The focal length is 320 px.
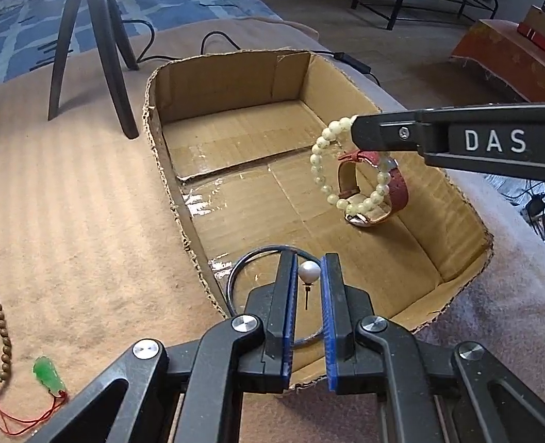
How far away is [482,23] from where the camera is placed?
3.321 ft

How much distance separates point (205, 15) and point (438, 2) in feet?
8.041

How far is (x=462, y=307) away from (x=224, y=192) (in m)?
0.212

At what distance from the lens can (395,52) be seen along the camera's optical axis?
1.228 metres

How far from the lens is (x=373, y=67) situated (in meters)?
1.092

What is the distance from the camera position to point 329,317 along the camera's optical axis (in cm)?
9.0

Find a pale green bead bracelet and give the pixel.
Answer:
[359, 170]

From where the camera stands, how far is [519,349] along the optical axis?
0.619ft

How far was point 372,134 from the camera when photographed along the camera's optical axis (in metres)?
0.146

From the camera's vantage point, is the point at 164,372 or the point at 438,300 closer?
the point at 164,372

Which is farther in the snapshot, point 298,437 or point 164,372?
point 298,437

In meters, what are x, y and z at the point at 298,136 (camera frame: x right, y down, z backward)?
(0.024, -0.080, -0.289)

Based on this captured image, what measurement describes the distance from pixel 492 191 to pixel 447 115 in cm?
31.0

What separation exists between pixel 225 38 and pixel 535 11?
5.624ft

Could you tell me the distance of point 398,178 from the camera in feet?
0.660

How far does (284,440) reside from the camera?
15.5 centimetres

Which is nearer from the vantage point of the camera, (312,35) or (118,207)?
(118,207)

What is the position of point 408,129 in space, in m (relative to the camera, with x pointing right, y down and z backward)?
(0.057, -0.038, -0.120)
